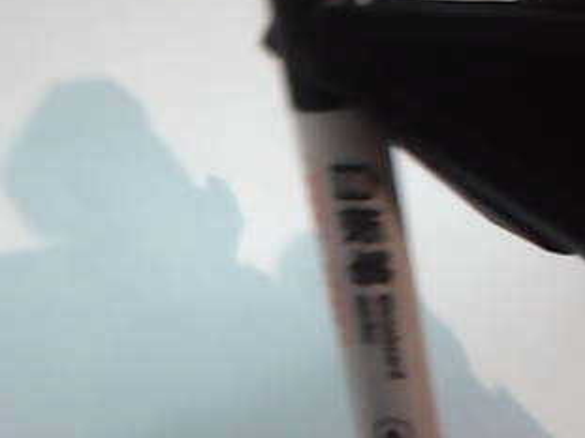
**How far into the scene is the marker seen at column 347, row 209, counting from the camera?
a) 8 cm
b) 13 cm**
b

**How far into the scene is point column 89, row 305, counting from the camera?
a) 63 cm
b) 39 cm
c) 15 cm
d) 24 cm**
d

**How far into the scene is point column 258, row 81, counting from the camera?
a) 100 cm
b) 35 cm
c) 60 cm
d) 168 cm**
b

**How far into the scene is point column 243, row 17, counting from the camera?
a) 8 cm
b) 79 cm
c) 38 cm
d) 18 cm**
c

